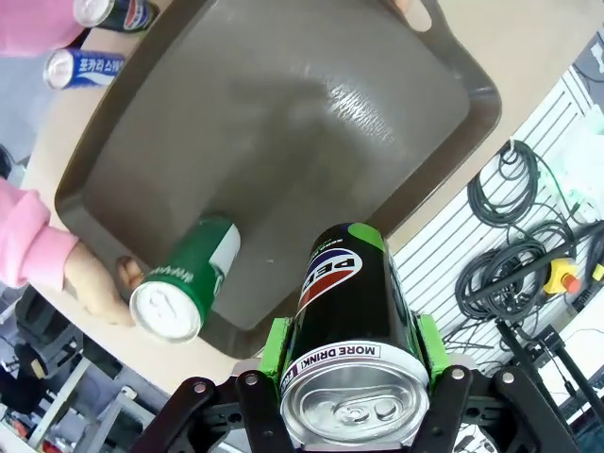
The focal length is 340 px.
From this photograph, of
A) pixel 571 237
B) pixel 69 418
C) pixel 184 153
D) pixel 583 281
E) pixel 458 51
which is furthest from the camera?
pixel 69 418

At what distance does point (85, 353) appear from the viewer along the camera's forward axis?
5.907ft

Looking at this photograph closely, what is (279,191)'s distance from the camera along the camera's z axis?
34.1cm

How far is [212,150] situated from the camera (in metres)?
0.325

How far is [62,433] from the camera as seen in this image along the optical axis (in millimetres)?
2366

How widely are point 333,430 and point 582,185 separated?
0.719m

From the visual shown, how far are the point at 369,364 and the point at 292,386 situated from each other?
2.5 cm

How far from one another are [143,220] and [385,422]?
33.0 cm

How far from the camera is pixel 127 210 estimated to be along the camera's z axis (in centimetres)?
34.2

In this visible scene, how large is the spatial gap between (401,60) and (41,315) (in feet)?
6.184

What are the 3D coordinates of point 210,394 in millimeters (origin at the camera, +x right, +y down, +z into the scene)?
(-30, 47, 97)

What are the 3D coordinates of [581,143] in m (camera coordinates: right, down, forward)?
(0.587, -0.210, 0.538)

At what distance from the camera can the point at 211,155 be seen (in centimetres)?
32.6

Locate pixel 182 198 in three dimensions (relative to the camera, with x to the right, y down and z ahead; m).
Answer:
(-0.130, -0.046, 0.339)

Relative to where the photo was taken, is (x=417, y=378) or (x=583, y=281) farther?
(x=583, y=281)

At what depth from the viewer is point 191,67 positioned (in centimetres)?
29.6

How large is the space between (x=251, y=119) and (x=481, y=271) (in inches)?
23.84

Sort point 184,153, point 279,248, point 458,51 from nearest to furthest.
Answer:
point 458,51 → point 184,153 → point 279,248

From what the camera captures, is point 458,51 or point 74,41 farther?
point 74,41

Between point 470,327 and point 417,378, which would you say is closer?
point 417,378

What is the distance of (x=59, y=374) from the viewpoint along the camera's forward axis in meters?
1.856

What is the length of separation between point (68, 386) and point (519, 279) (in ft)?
7.650

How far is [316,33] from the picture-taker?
0.294 metres
